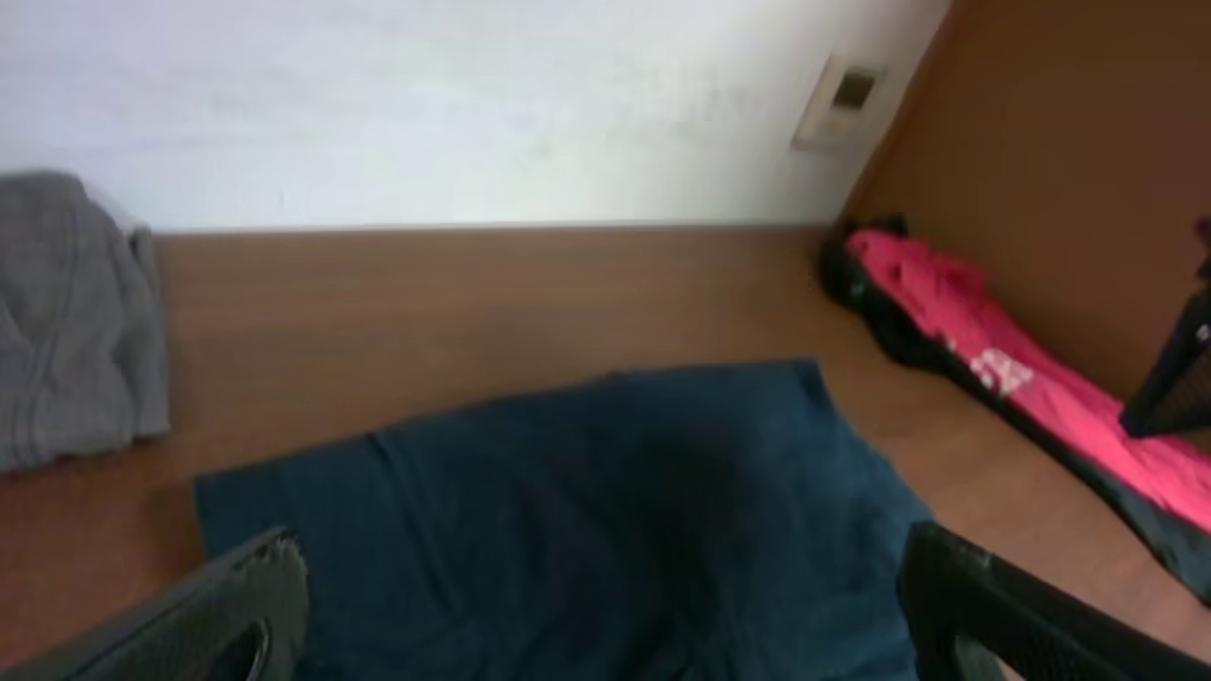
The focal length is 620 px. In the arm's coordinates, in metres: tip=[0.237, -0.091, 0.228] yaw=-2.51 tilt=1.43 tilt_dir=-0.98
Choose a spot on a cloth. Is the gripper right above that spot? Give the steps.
Cloth: pixel (636, 526)
Spot straight below the gripper: below the image
Offset right in the image ≈ 0.082 m
Offset up in the image ≈ 0.195 m
Image right, in the arm's axes = (cos(yaw), sin(yaw)) = (cos(-2.51), sin(-2.51)) = (-0.807, -0.590)
Image up, in the arm's axes = (-sin(yaw), cos(yaw)) = (0.590, -0.807)
Move = offset right × image right + offset up × image up = 0.082 × (-0.807, -0.590) + 0.195 × (0.590, -0.807) = (0.049, -0.206) m
Target = tip + move = (0.237, -0.091) + (0.049, -0.206) = (0.286, -0.297) m
Length of the move = √(0.049² + (-0.206)²) = 0.212 m
Lined up (within 0.02 m)? 0.212 ≥ 0.02, so no
